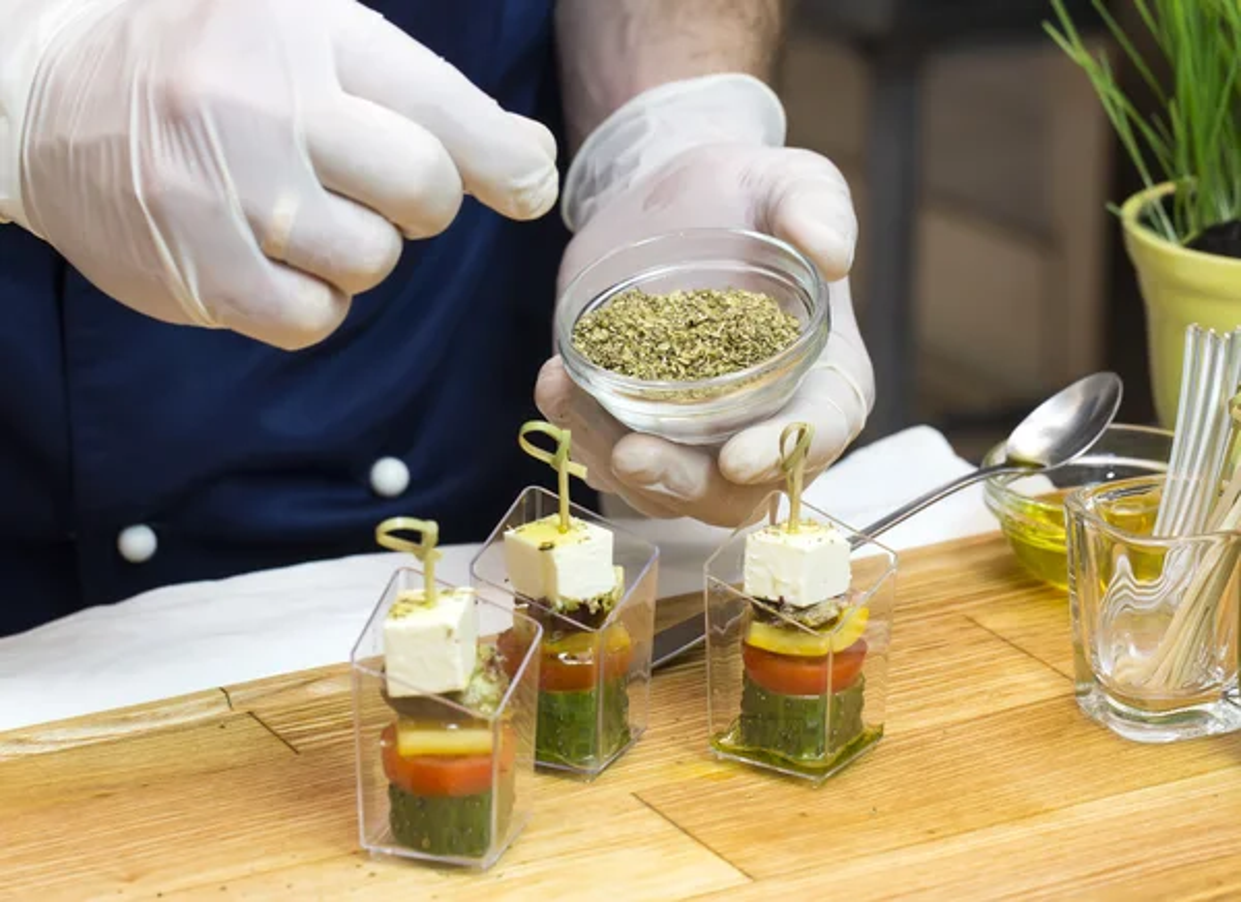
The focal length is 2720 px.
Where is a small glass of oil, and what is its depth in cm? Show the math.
Pixel: (1051, 489)
Endpoints: (1008, 538), (1161, 429)
Span in the image = sqrt((1161 - 1008)**2 + (538 - 429)**2) = 188 px
Real span ~ 6.1 cm
Distance = focal length * real span / span in the image = 2720 * 6.1 / 188 = 88.3 cm
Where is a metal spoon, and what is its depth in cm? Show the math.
Pixel: (1020, 456)
Endpoints: (652, 658), (1120, 394)
Span in the image = sqrt((1120 - 652)**2 + (658 - 394)**2) = 537 px
Real span ~ 17.4 cm
Distance = focal length * real span / span in the image = 2720 * 17.4 / 537 = 88.1 cm
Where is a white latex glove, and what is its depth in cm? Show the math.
Pixel: (710, 187)
Endpoints: (706, 79), (718, 522)
Span in the image = sqrt((718 - 706)**2 + (522 - 79)**2) = 443 px
Real span ~ 14.1 cm
Distance = focal length * real span / span in the image = 2720 * 14.1 / 443 = 86.6 cm
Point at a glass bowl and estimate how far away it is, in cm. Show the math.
Pixel: (689, 274)
Endpoints: (563, 358), (828, 303)
Span in the image = sqrt((828 - 563)**2 + (358 - 303)**2) = 271 px
Real span ~ 8.1 cm
Distance = focal length * real span / span in the image = 2720 * 8.1 / 271 = 81.3 cm
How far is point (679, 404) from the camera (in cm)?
78.5
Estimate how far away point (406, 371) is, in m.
0.947
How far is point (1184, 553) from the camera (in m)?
0.767
